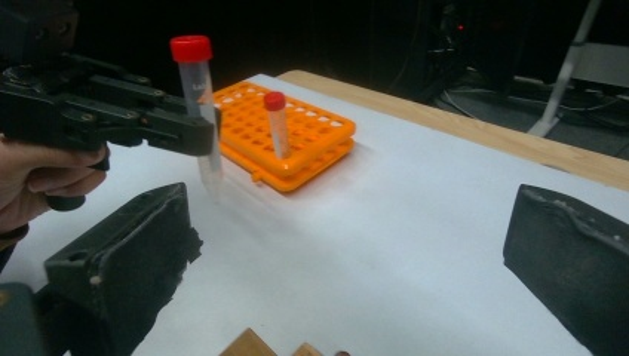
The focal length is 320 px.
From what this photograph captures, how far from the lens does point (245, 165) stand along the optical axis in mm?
397

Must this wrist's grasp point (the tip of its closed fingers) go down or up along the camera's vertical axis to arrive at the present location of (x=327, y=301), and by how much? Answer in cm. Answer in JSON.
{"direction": "down", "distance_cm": 9.6}

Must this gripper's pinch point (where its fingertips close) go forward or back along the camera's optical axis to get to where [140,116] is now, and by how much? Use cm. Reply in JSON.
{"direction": "forward", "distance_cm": 7.8}

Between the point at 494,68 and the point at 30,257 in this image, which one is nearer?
the point at 30,257

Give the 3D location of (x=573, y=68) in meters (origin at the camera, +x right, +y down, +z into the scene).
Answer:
(1.097, -0.459, 1.353)

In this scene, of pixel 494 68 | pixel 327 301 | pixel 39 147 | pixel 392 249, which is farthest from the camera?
pixel 494 68

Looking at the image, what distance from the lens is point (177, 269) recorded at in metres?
0.082

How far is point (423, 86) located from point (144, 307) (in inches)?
72.01

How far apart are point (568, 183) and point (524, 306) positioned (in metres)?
0.179

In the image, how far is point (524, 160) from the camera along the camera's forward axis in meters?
0.384

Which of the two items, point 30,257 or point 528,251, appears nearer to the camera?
point 528,251

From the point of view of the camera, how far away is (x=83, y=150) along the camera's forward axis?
0.182 metres

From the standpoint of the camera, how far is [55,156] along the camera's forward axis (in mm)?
191

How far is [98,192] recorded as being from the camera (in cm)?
40.9

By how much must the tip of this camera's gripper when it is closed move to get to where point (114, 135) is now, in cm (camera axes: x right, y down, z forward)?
(-12.3, -3.0, 7.1)

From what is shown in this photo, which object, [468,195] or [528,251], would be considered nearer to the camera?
[528,251]

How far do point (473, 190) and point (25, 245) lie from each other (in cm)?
49.1

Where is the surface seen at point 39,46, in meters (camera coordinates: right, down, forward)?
(-0.163, -0.077, 0.190)

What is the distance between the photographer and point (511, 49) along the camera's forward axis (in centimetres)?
147.8

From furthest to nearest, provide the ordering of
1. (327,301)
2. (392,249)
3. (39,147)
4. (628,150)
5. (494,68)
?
(494,68), (628,150), (392,249), (327,301), (39,147)

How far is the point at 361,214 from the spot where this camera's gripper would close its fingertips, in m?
0.233

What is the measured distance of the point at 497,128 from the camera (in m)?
0.480

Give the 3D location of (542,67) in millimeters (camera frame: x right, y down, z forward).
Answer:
(1276, -616, 1789)

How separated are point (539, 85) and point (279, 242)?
7.103 feet

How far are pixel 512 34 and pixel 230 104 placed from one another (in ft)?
4.994

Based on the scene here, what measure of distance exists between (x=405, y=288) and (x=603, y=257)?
0.221m

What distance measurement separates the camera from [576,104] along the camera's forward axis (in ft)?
5.423
